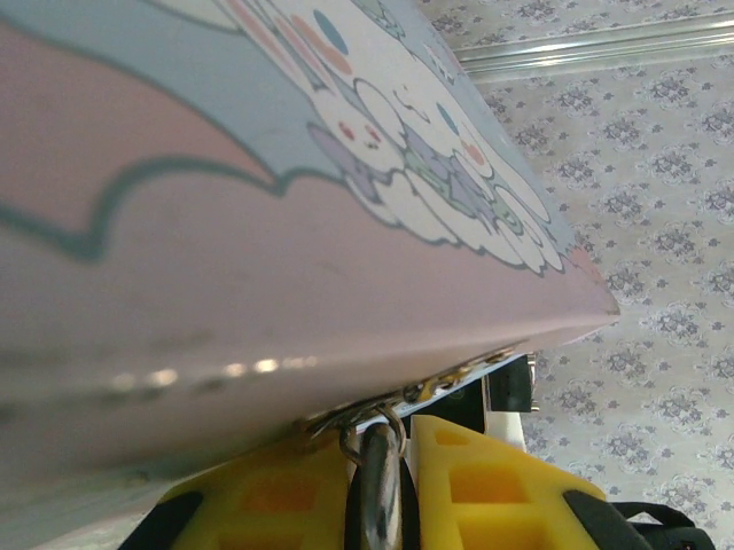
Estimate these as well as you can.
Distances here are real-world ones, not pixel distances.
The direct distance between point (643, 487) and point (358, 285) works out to 719 mm.
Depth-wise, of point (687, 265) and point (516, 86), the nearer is point (687, 265).
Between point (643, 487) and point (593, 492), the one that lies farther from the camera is point (643, 487).
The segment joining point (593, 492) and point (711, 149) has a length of 757 mm.
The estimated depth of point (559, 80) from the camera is 714 mm.
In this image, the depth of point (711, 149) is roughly 633 mm.
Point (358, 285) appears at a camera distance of 51 mm.
